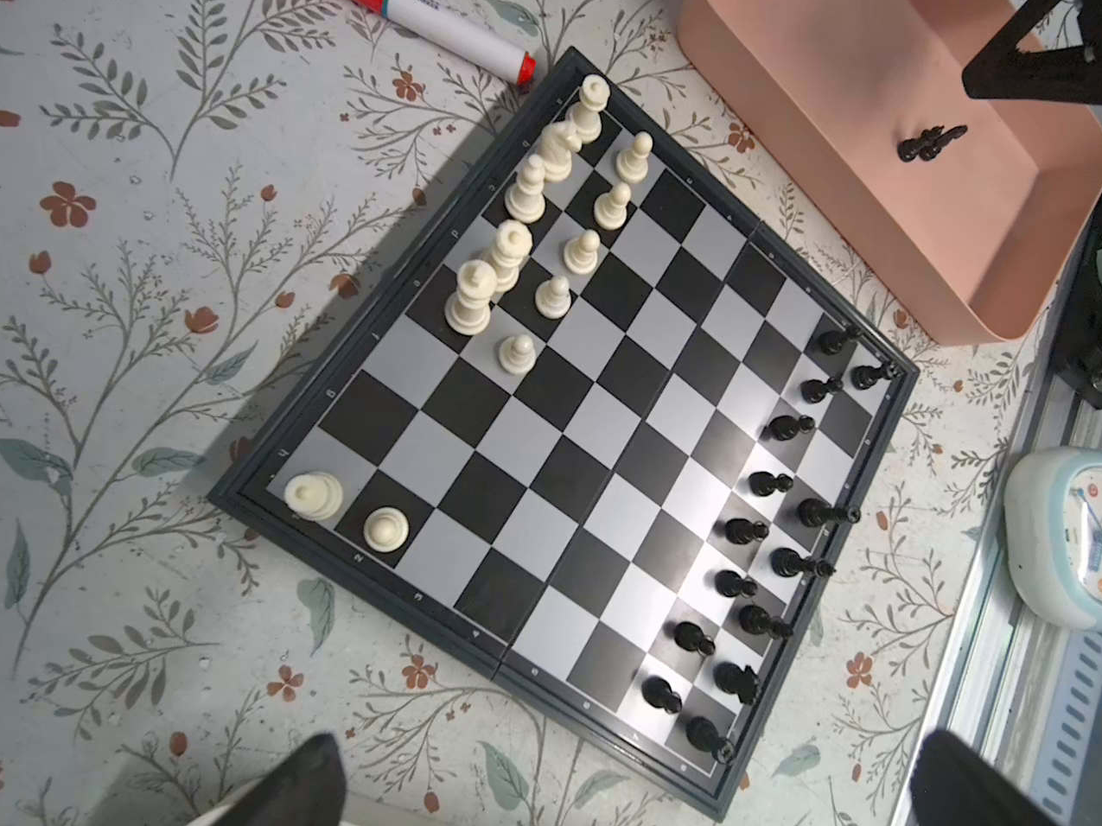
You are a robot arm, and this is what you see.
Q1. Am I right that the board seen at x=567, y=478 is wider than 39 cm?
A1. No

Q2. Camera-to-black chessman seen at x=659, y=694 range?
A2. ~25.2 cm

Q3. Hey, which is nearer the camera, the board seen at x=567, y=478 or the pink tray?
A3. The board

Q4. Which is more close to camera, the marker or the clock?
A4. The marker

